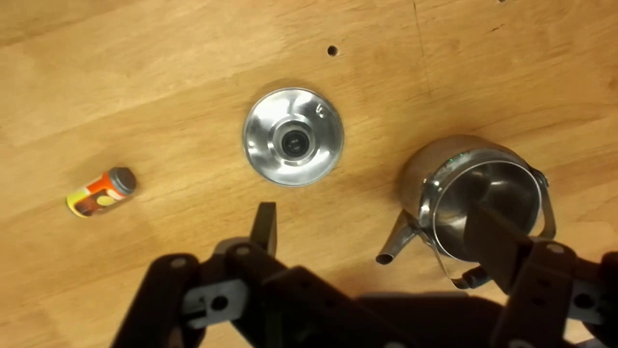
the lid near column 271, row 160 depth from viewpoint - 334 millimeters
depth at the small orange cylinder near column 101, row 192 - 316 millimeters
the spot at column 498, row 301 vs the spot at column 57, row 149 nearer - The spot at column 57, row 149
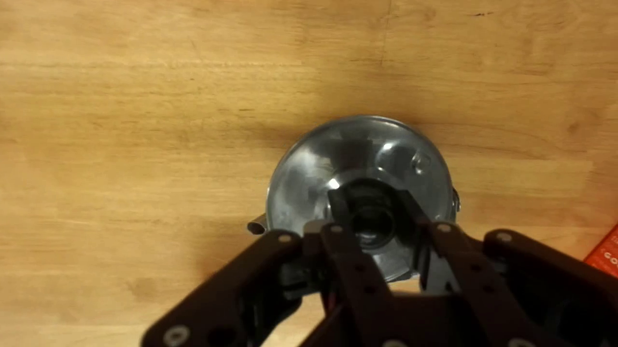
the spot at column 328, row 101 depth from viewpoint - 295 millimeters
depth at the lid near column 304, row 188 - 170 millimeters
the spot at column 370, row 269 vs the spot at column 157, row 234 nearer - The spot at column 370, row 269
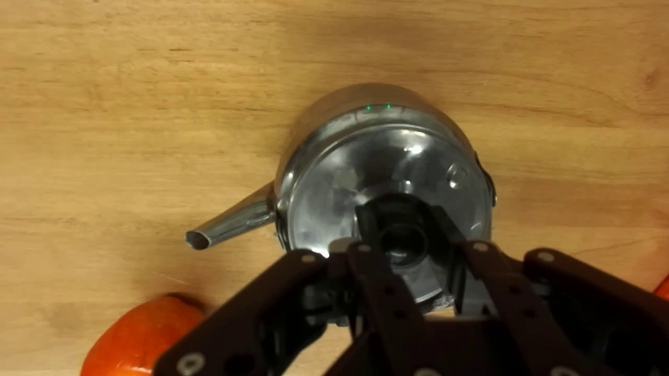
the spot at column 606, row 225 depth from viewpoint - 288 millimeters
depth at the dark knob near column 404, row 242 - 158 millimeters
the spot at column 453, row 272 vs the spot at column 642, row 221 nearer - The spot at column 453, row 272
